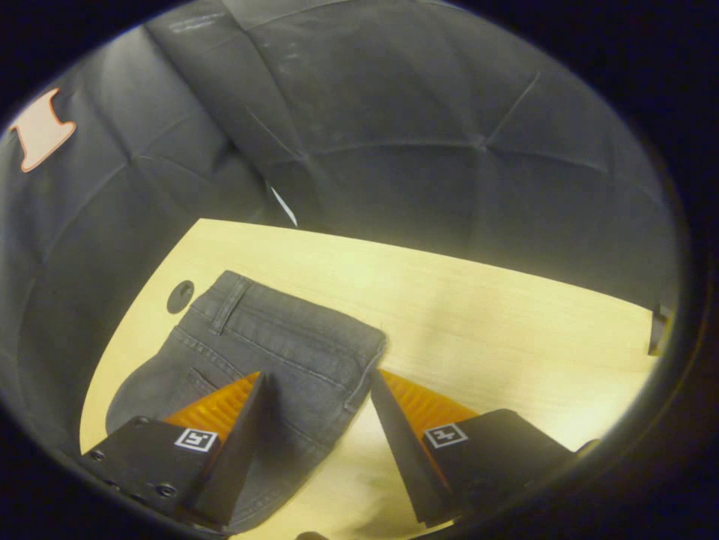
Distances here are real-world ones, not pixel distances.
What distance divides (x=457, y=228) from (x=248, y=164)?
519 millimetres

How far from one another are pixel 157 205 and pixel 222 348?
1.549 feet

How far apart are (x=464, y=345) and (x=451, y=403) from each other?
5.7 cm

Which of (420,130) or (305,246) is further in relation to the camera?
(420,130)

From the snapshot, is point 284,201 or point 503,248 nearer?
point 503,248

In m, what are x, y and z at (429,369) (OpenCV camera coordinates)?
(0.047, 0.071, 0.139)

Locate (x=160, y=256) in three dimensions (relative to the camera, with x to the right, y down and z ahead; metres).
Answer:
(-0.457, -0.039, 0.417)

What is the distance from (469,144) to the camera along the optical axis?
317mm

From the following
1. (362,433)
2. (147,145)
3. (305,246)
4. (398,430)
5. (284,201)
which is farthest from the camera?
(284,201)

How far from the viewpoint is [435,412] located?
0.284 feet

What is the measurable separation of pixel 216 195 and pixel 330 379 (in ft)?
1.87

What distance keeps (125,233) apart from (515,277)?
647 millimetres

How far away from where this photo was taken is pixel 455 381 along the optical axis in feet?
0.42

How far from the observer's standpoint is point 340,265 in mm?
213

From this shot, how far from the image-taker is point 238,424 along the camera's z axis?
0.07 meters

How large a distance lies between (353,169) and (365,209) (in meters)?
0.11

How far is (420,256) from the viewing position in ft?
0.66

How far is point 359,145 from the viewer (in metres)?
0.38

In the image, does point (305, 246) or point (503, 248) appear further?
point (503, 248)

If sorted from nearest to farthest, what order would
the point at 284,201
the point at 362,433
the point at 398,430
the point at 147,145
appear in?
the point at 398,430
the point at 362,433
the point at 147,145
the point at 284,201

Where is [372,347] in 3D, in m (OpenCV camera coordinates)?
(0.010, 0.058, 0.152)

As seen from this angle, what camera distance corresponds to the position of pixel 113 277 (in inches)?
12.19

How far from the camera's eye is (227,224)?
1.068ft
